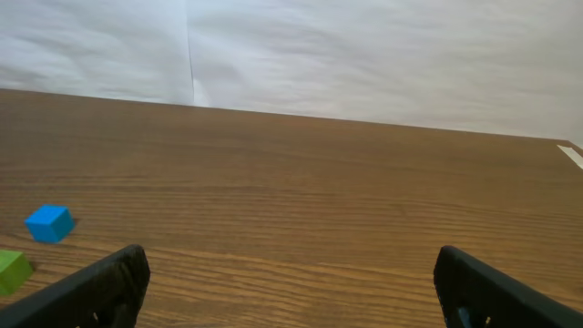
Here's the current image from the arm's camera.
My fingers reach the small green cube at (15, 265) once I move 239 mm left, 122 mm down and 107 mm forward.
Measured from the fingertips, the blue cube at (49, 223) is 312 mm away.
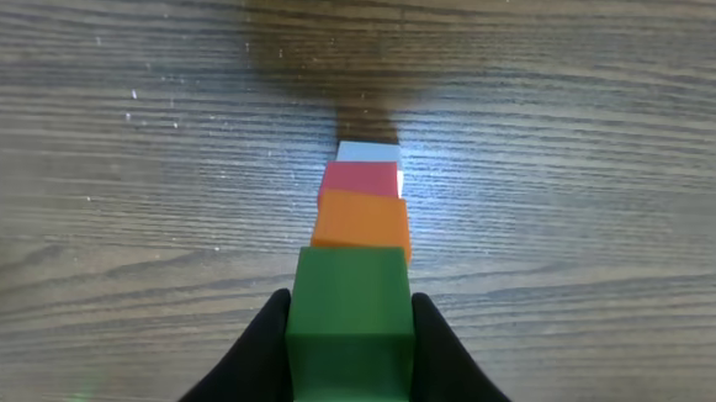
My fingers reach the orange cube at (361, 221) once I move 1 mm right, 10 mm up and 23 mm forward.
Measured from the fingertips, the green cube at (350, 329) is 21 mm away.
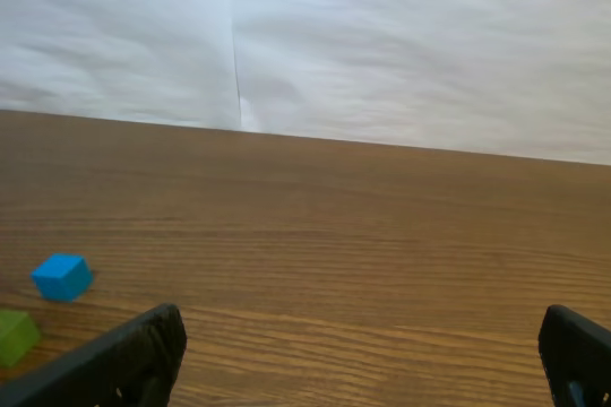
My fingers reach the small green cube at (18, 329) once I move 239 mm left, 121 mm down and 107 mm forward.
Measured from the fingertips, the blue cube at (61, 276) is 312 mm away.
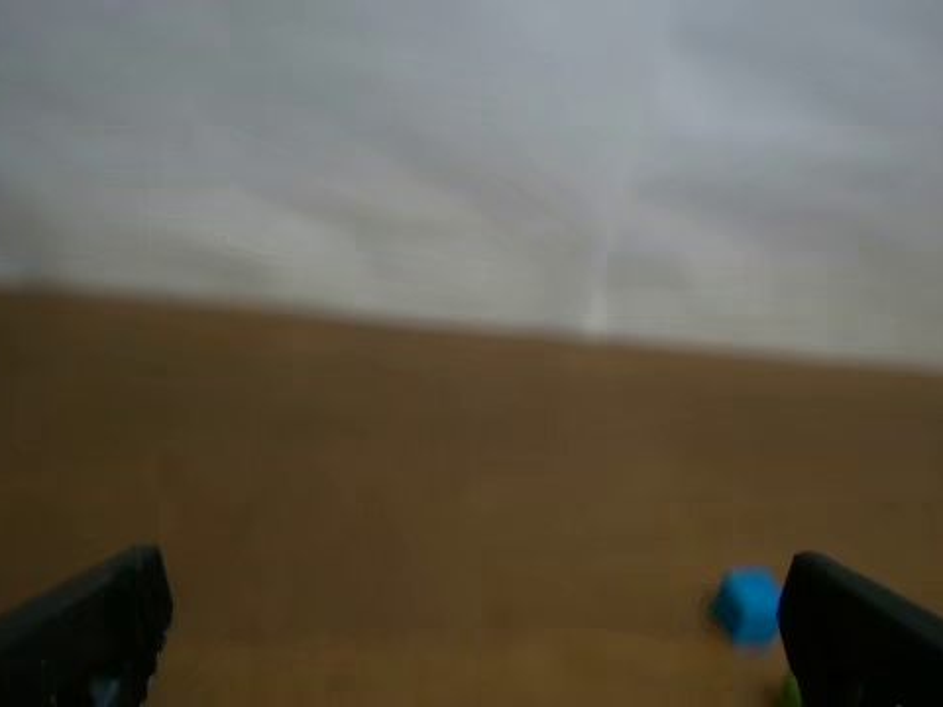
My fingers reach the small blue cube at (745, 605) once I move 136 mm right, 195 mm down and 179 mm forward.
